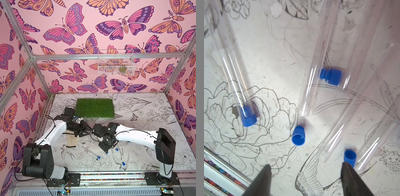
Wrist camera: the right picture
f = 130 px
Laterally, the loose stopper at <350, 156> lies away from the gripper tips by 2 inches to the right.
